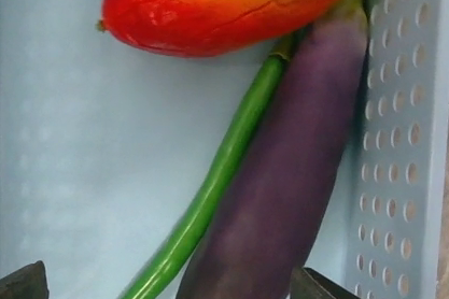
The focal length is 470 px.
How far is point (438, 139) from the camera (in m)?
0.165
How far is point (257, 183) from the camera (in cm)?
21.3
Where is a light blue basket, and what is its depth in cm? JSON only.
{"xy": [53, 128], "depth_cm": 25.3}
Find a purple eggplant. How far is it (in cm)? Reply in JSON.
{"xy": [256, 244], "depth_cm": 21.1}
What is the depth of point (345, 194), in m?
0.247
